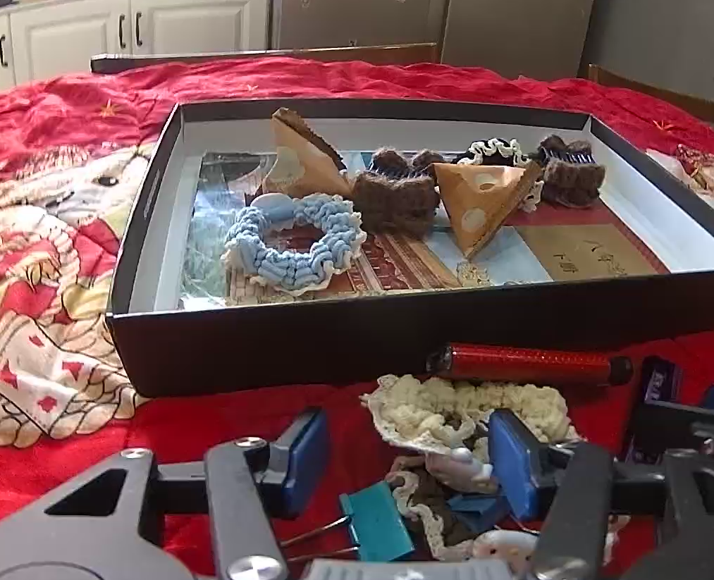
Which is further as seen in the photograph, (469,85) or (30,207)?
(469,85)

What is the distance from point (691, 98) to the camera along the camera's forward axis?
0.744 m

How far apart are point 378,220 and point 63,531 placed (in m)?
0.224

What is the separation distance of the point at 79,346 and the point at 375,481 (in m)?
0.137

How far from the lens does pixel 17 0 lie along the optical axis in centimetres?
129.0

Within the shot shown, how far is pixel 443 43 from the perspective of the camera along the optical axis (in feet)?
4.331

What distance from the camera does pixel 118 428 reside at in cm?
17.4

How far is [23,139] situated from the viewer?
14.53 inches

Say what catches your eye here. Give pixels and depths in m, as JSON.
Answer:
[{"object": "teal binder clip", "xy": [374, 517], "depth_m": 0.147}, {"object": "blue scrunchie", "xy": [294, 237], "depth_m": 0.266}, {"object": "table", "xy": [264, 82], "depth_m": 0.471}, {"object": "red lighter", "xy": [528, 365], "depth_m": 0.180}, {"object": "black shallow box", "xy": [416, 330], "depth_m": 0.188}, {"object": "cream scrunchie", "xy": [458, 412], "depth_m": 0.172}]

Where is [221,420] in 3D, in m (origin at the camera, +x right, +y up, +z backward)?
(-0.049, -0.046, -0.181)

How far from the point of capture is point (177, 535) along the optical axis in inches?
5.67

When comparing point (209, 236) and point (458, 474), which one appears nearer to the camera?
point (458, 474)

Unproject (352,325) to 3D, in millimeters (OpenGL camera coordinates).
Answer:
(-2, -12, -181)

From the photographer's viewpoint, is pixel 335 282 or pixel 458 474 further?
pixel 335 282

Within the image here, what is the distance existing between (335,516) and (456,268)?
0.466 ft

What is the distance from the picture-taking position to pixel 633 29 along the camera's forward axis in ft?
4.048

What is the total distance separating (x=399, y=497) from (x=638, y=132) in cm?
48.1

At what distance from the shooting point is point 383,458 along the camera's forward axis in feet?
0.564
